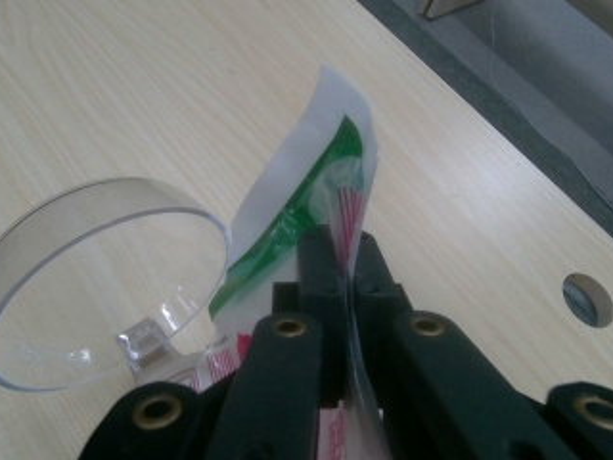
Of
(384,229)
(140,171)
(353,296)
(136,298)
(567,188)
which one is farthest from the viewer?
(567,188)

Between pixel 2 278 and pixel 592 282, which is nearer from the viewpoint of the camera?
pixel 2 278

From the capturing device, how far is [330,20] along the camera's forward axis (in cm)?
45.9

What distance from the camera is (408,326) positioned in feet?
0.230

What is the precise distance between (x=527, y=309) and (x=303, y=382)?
0.343m

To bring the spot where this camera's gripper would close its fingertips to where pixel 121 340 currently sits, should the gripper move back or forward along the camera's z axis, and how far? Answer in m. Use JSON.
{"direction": "forward", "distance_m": 0.050}

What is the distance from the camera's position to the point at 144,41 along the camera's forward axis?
0.378 m

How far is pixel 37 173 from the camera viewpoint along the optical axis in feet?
0.960

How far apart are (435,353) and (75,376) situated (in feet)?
0.422

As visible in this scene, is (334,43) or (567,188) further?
(567,188)

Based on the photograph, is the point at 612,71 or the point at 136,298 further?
the point at 612,71

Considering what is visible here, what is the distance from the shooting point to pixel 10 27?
1.136ft

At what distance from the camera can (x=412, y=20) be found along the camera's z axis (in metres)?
1.620

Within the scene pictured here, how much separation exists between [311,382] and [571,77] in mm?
2073

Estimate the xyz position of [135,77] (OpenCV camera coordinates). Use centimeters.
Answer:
(-14.9, -13.2, 35.5)

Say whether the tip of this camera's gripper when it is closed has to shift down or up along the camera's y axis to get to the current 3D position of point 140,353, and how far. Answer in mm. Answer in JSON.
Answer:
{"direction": "down", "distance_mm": 42}

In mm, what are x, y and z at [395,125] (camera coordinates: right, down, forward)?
(86, -101, 408)

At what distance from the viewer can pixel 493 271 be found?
0.355m

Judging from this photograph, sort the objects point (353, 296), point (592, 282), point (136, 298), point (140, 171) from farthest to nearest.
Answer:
point (592, 282) > point (140, 171) > point (136, 298) > point (353, 296)

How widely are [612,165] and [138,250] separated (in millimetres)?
1745

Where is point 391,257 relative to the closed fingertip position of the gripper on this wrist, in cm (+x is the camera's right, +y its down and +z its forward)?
(6.3, 1.6, 22.3)

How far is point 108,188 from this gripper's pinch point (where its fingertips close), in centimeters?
6.3

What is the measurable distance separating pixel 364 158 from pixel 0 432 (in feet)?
0.817

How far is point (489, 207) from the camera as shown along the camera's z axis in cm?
38.8

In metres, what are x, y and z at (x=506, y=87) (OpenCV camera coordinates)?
(0.745, -0.532, 1.571)

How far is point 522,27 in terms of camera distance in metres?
1.790

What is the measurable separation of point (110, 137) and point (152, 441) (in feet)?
1.047
